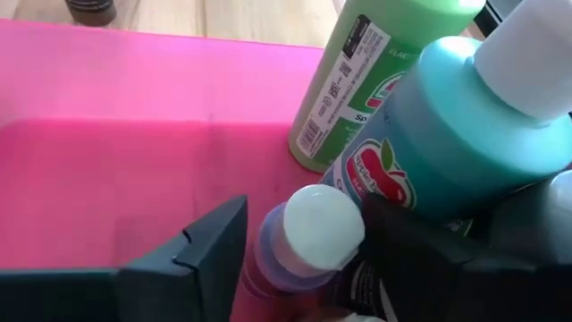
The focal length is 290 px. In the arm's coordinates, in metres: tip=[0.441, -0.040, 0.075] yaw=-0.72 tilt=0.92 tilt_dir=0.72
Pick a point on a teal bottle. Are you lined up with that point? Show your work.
Teal bottle: pixel (447, 134)
Spot straight below the gripper: (312, 208)
Offset right in the image ≈ 0.026 m
Offset up in the image ≈ 0.005 m
Image right, in the arm's axes = (cos(yaw), sin(yaw)) = (cos(-0.72), sin(-0.72)) = (0.752, -0.659)
Image up, in the arm's axes = (-sin(yaw), cos(yaw)) = (0.659, 0.752)
Move = offset right × image right + offset up × image up = 0.026 × (0.752, -0.659) + 0.005 × (0.659, 0.752) = (0.023, -0.013) m
Goal = tip + move = (0.441, -0.040) + (0.023, -0.013) = (0.464, -0.053) m
Distance to move = √(0.023² + (-0.013)²) = 0.026 m
Lined up (within 0.02 m)? 0.026 ≥ 0.02, so no
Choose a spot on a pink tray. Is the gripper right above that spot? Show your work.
Pink tray: pixel (106, 153)
Spot straight below the gripper: (312, 208)
Offset right in the image ≈ -0.114 m
Offset up in the image ≈ 0.059 m
Image right, in the arm's axes = (cos(yaw), sin(yaw)) = (cos(-0.72), sin(-0.72)) = (0.752, -0.659)
Image up, in the arm's axes = (-sin(yaw), cos(yaw)) = (0.659, 0.752)
Move = offset right × image right + offset up × image up = -0.114 × (0.752, -0.659) + 0.059 × (0.659, 0.752) = (-0.047, 0.119) m
Goal = tip + move = (0.441, -0.040) + (-0.047, 0.119) = (0.394, 0.079) m
Distance to move = √((-0.047)² + 0.119²) = 0.128 m
Lined up (within 0.02 m)? 0.128 ≥ 0.02, so no
